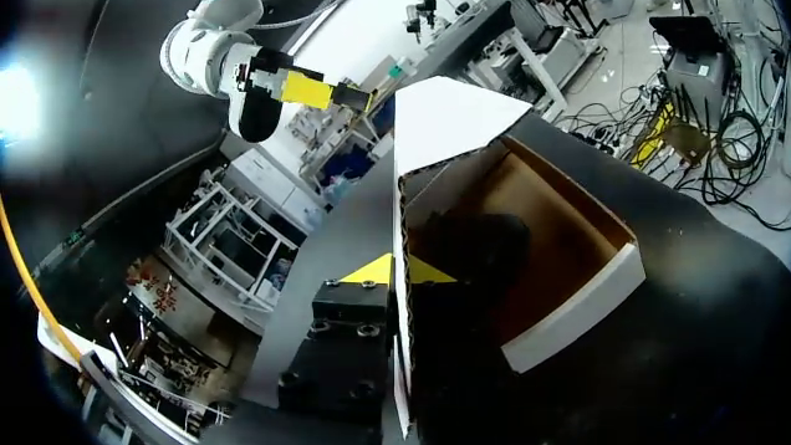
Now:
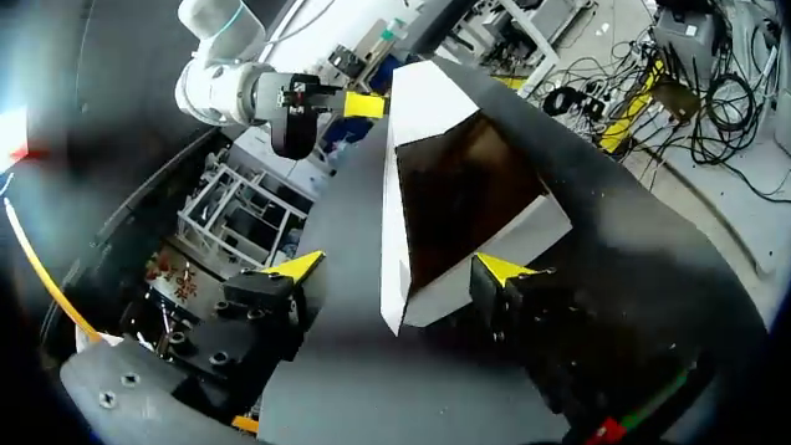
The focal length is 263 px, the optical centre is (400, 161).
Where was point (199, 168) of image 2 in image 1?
[193, 183]
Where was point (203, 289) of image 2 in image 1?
[183, 304]
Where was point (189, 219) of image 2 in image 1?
[177, 232]
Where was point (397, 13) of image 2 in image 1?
[406, 51]
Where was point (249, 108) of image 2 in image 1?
moved
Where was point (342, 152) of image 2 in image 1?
[339, 187]
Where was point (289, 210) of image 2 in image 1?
[280, 240]
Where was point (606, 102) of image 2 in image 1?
[615, 148]
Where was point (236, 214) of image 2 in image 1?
[226, 235]
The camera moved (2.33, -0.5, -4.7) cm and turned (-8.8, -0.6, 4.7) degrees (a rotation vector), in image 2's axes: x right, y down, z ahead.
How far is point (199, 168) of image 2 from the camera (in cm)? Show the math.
In image 1: (193, 183)
Lens distortion: too large to triangulate
Depth: about 353.8 cm
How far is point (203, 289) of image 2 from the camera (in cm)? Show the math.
In image 1: (183, 304)
Lens distortion: too large to triangulate
Depth: about 236.4 cm
